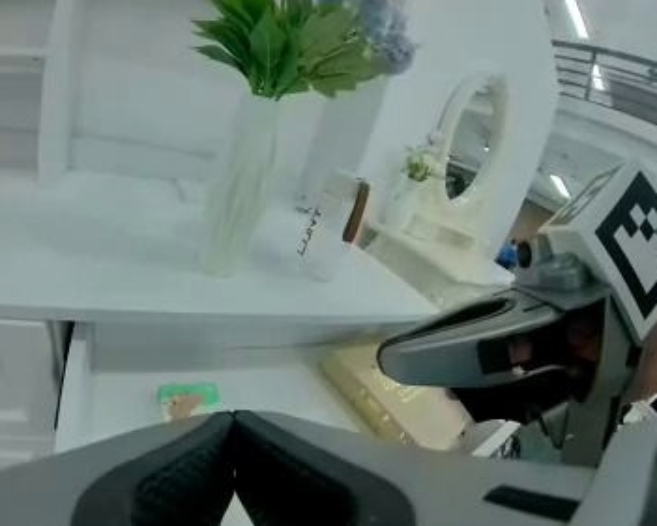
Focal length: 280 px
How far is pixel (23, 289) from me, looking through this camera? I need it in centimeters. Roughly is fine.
15
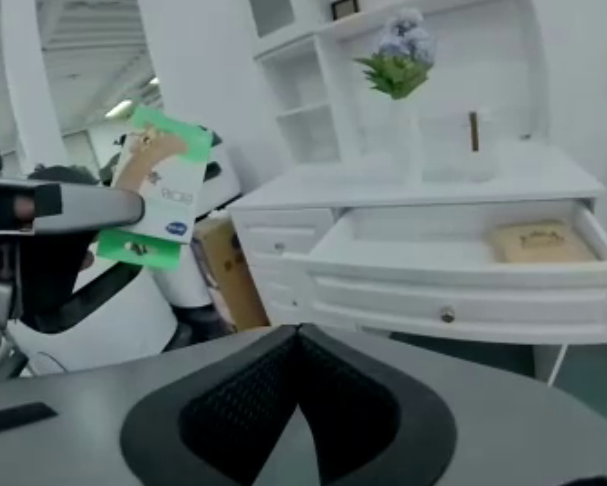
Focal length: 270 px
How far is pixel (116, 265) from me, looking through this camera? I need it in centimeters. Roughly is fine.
95
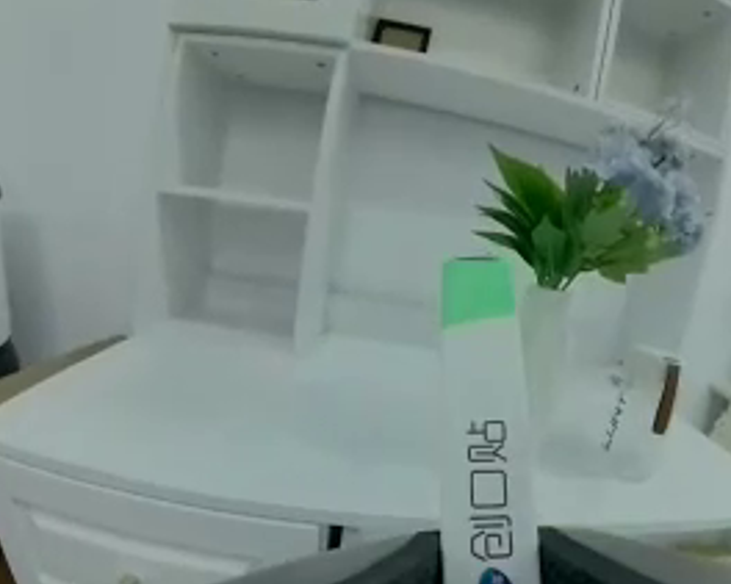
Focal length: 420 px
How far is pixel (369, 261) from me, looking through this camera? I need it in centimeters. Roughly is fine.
90
